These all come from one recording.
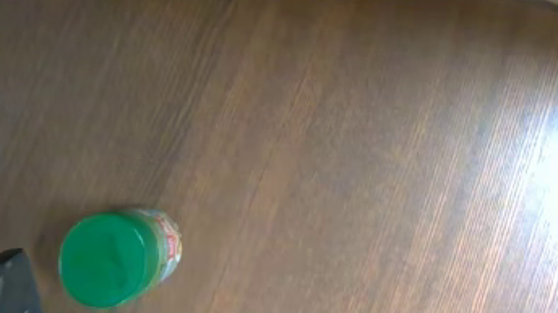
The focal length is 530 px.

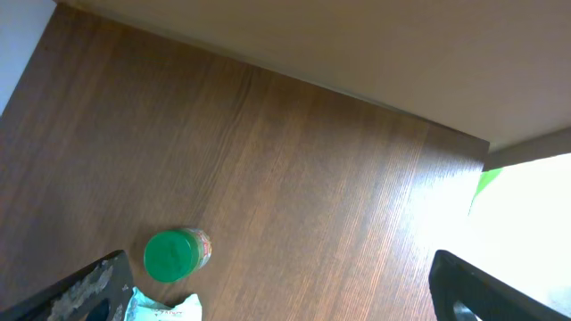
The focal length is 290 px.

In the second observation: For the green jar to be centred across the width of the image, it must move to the right.
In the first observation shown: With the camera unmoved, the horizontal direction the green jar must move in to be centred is right.
